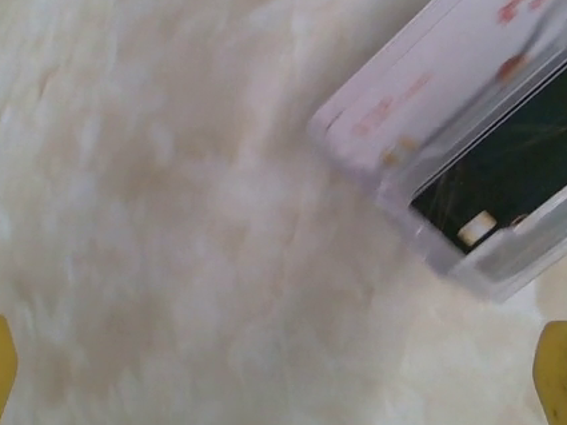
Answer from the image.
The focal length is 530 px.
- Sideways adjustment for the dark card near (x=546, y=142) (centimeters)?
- It's 8 cm right.
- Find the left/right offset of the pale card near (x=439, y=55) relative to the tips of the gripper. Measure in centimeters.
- From here, 5 cm right.
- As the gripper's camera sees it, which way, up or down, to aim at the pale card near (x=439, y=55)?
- Move up in the image.
